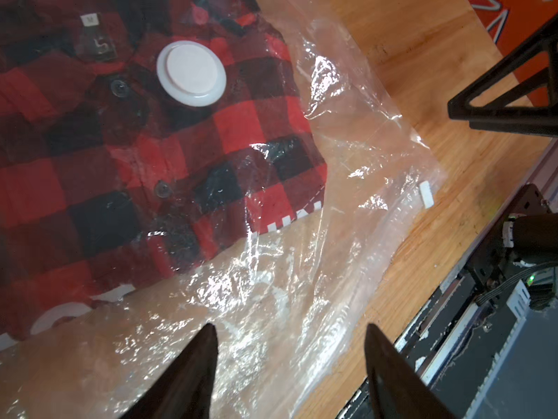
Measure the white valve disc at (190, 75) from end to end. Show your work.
Actual size ≈ 4.9 cm
Endpoints: (177, 101), (205, 46)
Size in the image = √((205 − 177)² + (101 − 46)²) = 62 px
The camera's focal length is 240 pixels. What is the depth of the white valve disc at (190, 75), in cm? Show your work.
Distance from the camera = focal length × actual size ÷ size in the image = 240 × 4.9 ÷ 62 = 19.0 cm
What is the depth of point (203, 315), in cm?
20.8
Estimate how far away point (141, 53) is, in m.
0.184
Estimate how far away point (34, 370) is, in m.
0.170
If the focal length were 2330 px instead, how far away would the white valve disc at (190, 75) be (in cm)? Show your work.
Distance from the camera = focal length × actual size ÷ size in the image = 2330 × 4.9 ÷ 62 = 184.1 cm
